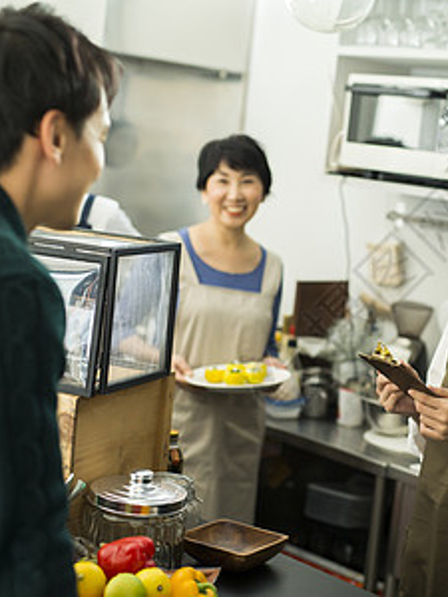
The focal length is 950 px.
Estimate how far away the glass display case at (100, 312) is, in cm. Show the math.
Opposite edges: (91, 230), (91, 396)
True size ≈ 31.8 cm
Size in pixels = 396 - 230 = 166 px
Distance from the camera = focal length × true size / size in pixels = 950 × 31.8 / 166 = 182.0 cm
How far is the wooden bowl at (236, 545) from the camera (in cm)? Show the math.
Opposite edges: (185, 532), (280, 552)
True size ≈ 19.0 cm
Size in pixels = √((280 - 185)² + (552 - 532)²) = 97 px
Distance from the camera = focal length × true size / size in pixels = 950 × 19.0 / 97 = 186.1 cm
